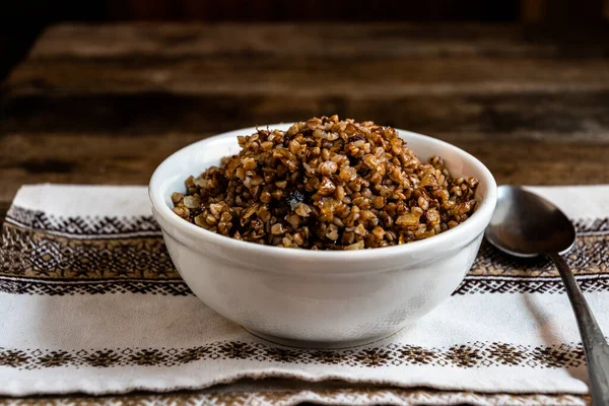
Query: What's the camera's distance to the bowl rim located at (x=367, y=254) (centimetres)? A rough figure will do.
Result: 42 cm.
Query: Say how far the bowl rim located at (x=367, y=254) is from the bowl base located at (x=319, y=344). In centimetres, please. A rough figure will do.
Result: 6 cm.
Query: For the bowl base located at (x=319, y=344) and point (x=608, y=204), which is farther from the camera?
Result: Point (x=608, y=204).
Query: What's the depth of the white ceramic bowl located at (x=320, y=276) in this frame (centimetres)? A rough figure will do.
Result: 42 cm.
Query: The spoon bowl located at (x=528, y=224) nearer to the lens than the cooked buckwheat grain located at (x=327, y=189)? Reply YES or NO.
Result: NO.
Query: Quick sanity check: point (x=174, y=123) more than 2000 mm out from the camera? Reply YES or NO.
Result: NO.
